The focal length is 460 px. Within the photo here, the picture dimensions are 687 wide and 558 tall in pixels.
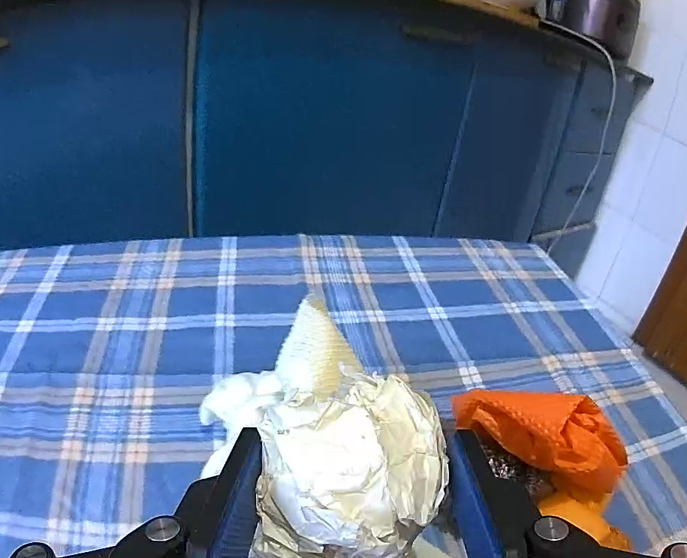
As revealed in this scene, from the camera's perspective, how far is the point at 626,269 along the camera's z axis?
127.4 cm

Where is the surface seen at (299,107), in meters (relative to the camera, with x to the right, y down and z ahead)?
(-0.059, -0.226, 0.577)

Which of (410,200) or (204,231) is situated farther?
(410,200)

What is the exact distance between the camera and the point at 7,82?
1.158 ft

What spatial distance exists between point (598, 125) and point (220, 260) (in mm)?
1092

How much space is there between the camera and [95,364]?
0.833ft

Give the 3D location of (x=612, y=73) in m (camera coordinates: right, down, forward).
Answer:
(0.626, -0.504, 0.891)

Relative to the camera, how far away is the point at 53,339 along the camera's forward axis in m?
0.27

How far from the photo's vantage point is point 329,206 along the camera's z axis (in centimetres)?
69.9

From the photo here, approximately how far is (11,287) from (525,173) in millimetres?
965

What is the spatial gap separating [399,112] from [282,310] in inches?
18.45

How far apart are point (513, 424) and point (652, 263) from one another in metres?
1.35

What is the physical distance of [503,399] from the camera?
0.18m

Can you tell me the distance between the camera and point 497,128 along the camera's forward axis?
0.82 m

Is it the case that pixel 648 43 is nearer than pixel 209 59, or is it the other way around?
pixel 209 59

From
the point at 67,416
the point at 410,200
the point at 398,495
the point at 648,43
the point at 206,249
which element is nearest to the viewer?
the point at 398,495

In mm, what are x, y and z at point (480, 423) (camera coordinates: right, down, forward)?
(59, 62, 187)

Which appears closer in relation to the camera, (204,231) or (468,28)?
(204,231)

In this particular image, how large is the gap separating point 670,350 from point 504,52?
1.01 m

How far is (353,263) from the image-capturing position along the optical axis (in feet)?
1.24

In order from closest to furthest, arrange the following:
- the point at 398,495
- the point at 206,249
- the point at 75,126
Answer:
the point at 398,495 → the point at 206,249 → the point at 75,126

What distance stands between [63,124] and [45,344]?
282 mm

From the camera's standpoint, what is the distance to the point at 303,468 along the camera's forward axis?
100 millimetres
